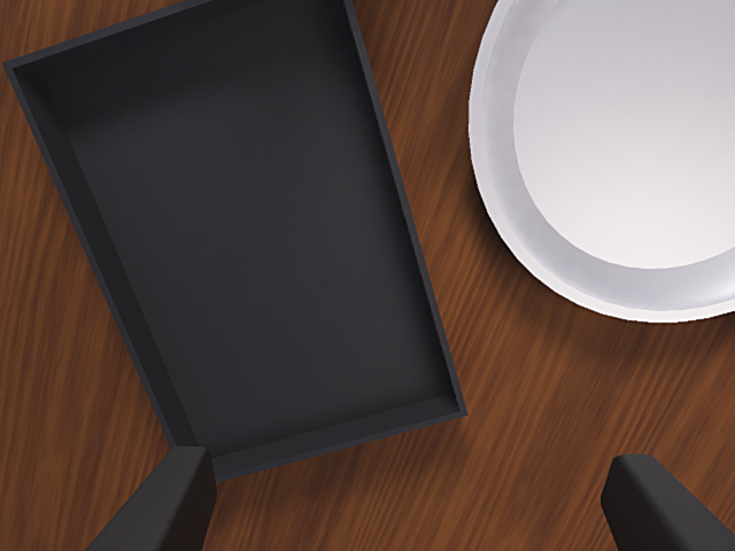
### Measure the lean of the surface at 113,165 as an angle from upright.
90°

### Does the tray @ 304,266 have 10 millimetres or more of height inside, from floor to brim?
yes

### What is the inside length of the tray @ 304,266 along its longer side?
160 millimetres

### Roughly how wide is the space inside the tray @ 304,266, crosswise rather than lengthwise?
109 millimetres

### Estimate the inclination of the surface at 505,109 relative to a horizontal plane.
27°

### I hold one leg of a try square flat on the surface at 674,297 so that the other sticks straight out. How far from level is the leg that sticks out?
50°

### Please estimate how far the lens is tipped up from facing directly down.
13°

